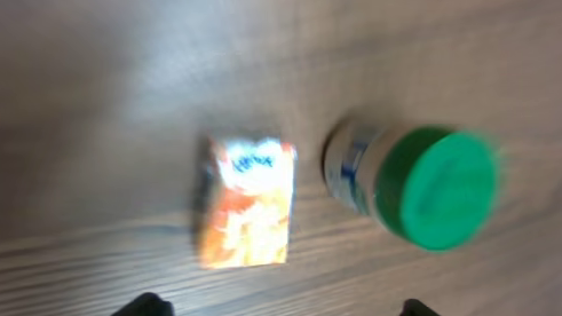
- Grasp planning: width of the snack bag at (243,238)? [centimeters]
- 5 centimeters
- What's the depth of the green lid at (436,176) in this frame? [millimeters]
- 197 millimeters
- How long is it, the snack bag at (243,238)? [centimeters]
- 8 centimeters
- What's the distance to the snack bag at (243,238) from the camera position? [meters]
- 0.22 meters
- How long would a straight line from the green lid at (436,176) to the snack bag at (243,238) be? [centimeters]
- 11 centimeters
